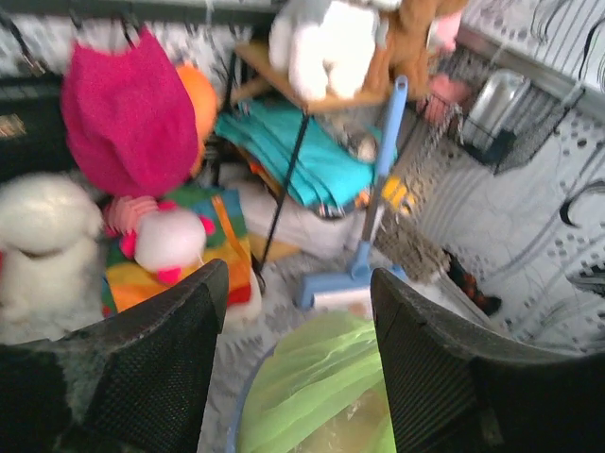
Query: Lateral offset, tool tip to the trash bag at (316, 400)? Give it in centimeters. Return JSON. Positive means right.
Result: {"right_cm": 1.1}
